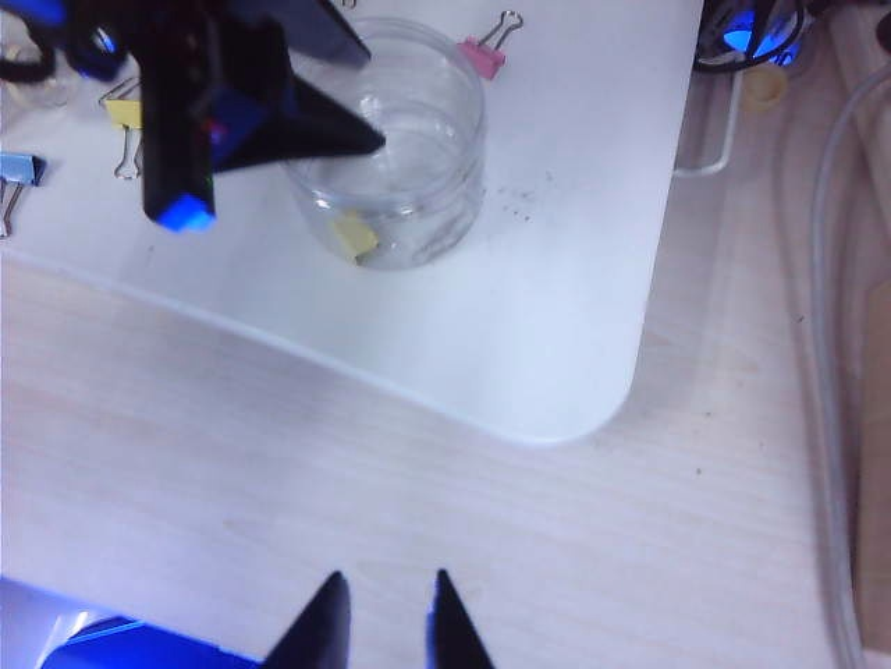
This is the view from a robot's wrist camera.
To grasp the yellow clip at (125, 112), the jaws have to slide left.
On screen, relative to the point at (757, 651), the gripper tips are higher.
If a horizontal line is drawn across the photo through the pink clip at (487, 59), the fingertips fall below it.
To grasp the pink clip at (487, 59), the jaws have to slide right.
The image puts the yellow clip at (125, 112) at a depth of 35.1 centimeters.
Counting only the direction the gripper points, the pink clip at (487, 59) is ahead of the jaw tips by 32.4 centimeters.
